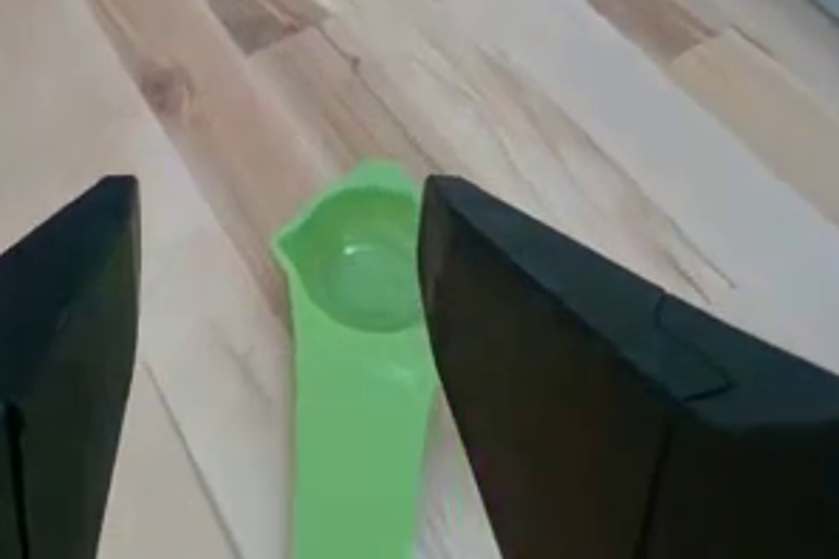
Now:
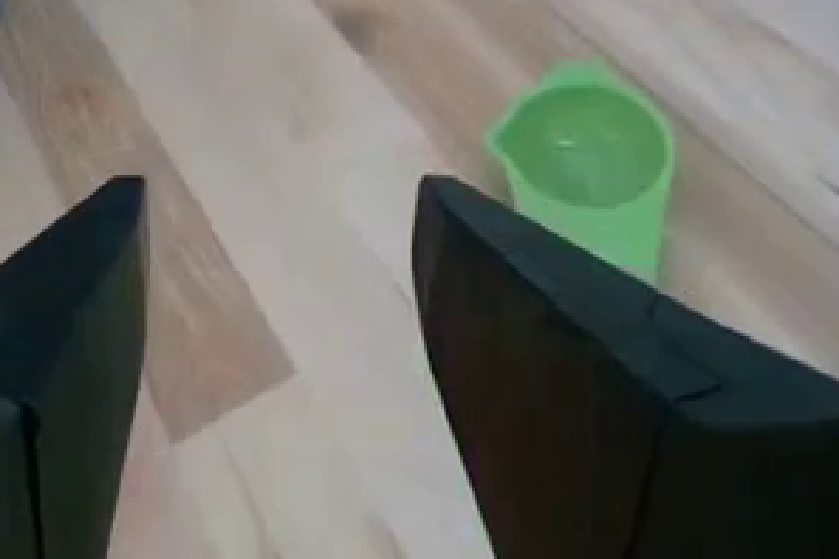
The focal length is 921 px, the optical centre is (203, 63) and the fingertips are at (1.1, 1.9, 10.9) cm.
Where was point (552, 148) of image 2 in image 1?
[341, 255]
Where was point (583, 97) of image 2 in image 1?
[381, 201]
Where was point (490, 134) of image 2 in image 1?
[282, 231]
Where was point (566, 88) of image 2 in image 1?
[366, 189]
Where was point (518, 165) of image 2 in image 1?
[301, 272]
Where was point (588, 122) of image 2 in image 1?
[381, 231]
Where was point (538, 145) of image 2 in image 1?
[329, 249]
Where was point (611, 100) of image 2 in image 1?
[407, 208]
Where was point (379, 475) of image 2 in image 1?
out of view
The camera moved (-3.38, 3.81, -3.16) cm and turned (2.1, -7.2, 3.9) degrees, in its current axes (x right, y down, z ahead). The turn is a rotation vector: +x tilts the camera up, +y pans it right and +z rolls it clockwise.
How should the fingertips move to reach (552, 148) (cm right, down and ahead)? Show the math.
Match in image 1: (341, 255)
Lens distortion: small
Without the rotation = (341, 255) rotated by (-2.1, 7.2, -3.9) degrees = (478, 282)
Shift in y = 282 - 148 = 134 px
Pixels from centre = 282 - 63 = 219 px
Depth = (focal length × move down - pixels from centre × move ahead) / shift = (921 × 3.81 - 219 × (-3.16)) / 134 = (3509.01 - (-692.04)) / 134 = 4201.05 / 134 = 31.4 cm
Right of the camera = (x - centre x) × depth / focal length = (552 - 203) × 31.4 / 921 = 11.9 cm
Down from the camera = (y - centre y) × depth / focal length = (148 - 63) × 31.4 / 921 = 2.9 cm
Offset = (right, down, depth) - fingertips = (11.9, 2.9, 31.4) - (1.1, 1.9, 10.9) = (10.8, 1.0, 20.5) cm
Between the fingers? no
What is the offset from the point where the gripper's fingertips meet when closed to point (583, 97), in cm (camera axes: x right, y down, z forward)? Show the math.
Match in image 1: (381, 201)
Lens distortion: small
Without the rotation = (381, 201) rotated by (-2.1, 7.2, -3.9) degrees = (517, 224)
Shift in y = 224 - 97 = 127 px
Pixels from centre = 224 - 63 = 161 px
Depth = (focal length × move down - pixels from centre × move ahead) / shift = (921 × 3.81 - 161 × (-3.16)) / 127 = (3509.01 - (-508.76)) / 127 = 4017.77 / 127 = 31.6 cm
Right of the camera = (x - centre x) × depth / focal length = (583 - 203) × 31.6 / 921 = 13.0 cm
Down from the camera = (y - centre y) × depth / focal length = (97 - 63) × 31.6 / 921 = 1.2 cm
Offset = (right, down, depth) - fingertips = (13.0, 1.2, 31.6) - (1.1, 1.9, 10.9) = (11.9, -0.7, 20.7) cm
Between the fingers? no
